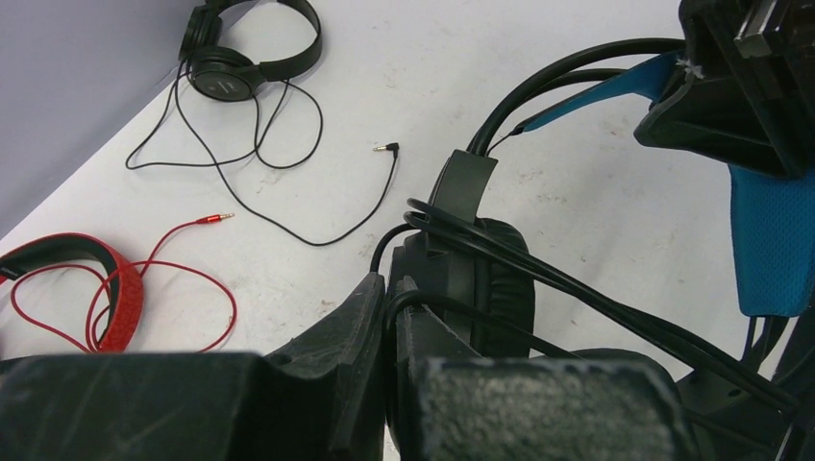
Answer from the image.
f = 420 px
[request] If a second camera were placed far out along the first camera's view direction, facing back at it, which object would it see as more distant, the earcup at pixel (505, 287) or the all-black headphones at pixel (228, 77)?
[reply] The earcup
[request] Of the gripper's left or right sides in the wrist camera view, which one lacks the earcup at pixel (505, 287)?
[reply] Left
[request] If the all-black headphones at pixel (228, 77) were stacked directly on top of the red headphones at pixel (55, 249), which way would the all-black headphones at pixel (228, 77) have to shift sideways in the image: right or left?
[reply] Left
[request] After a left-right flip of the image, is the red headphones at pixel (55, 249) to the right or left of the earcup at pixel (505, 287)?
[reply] Right
